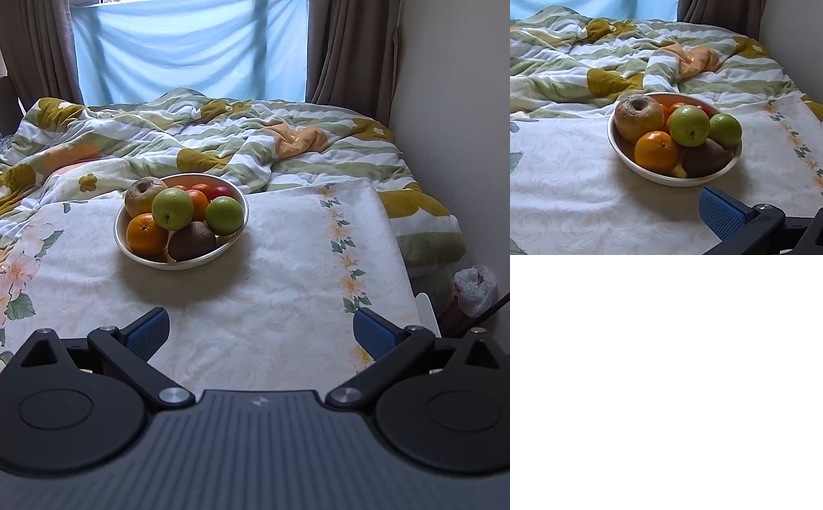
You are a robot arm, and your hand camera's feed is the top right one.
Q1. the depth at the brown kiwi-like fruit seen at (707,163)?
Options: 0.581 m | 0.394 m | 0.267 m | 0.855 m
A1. 0.394 m

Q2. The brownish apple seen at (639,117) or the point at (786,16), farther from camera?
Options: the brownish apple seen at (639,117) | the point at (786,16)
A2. the point at (786,16)

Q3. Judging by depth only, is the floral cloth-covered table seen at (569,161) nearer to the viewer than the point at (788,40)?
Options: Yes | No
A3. Yes

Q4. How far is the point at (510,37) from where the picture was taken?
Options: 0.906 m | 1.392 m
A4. 0.906 m

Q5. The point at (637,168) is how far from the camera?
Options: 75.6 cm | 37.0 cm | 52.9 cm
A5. 37.0 cm

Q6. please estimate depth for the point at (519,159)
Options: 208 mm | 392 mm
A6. 392 mm

